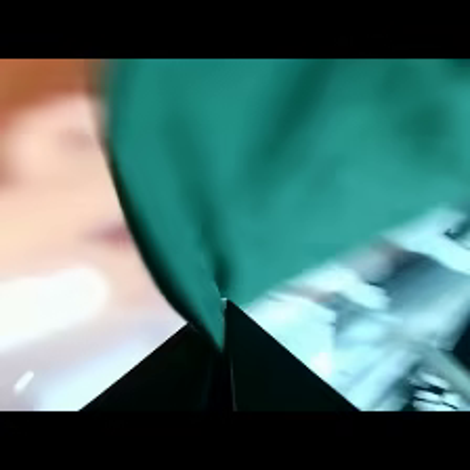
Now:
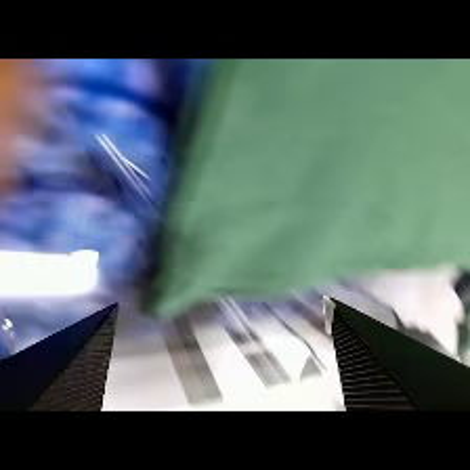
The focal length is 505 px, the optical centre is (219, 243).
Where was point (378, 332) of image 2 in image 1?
on the gripper
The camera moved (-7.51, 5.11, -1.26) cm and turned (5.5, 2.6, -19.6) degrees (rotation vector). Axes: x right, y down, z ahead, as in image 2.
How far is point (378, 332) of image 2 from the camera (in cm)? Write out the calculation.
Same point in image 1: it moves with the camera, so can't triangulate
Depth ≈ 9.6 cm
